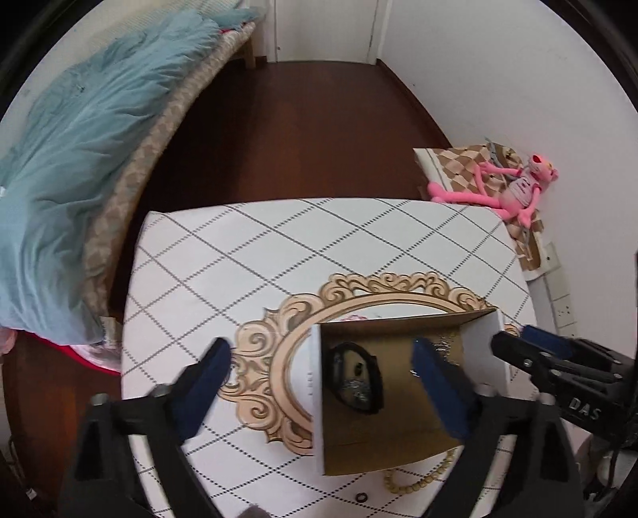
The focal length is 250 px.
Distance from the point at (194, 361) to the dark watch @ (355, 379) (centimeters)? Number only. 16.8
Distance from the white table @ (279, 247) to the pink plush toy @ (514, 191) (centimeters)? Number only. 73.0
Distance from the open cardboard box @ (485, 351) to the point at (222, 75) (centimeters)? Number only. 224.8
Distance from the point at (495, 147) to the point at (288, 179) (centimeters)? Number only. 81.6
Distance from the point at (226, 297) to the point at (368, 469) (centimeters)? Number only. 21.7
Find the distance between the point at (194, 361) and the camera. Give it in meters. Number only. 0.221
